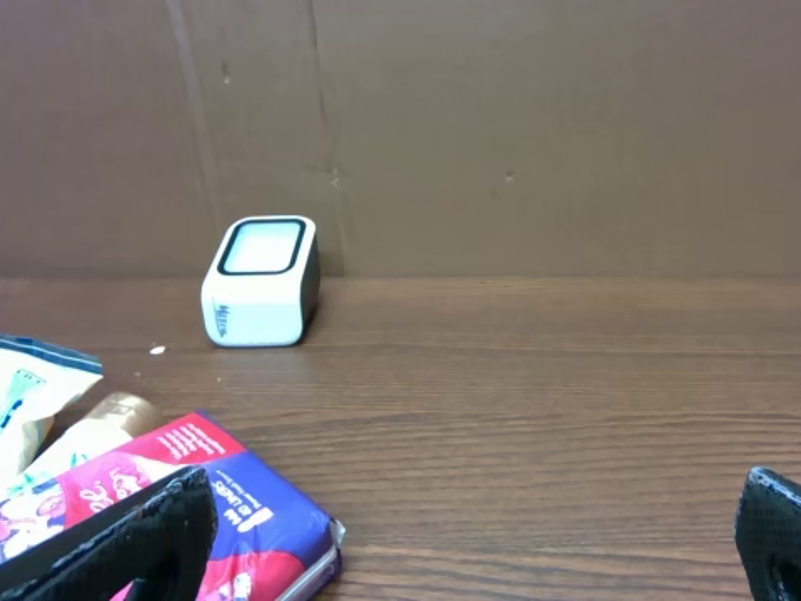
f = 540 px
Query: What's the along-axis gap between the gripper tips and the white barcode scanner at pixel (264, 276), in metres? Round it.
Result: Roughly 0.38m.
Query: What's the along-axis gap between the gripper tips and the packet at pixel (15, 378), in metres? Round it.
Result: Roughly 0.23m.
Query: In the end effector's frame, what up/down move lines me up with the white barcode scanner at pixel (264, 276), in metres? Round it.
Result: 0.12m down.
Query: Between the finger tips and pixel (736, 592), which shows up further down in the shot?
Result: Pixel (736, 592).
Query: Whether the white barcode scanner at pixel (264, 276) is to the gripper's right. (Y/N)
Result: N
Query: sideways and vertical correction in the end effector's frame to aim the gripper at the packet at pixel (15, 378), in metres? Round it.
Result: 0.30m to the left / 0.12m down.
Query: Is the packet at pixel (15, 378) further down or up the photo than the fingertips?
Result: Up.
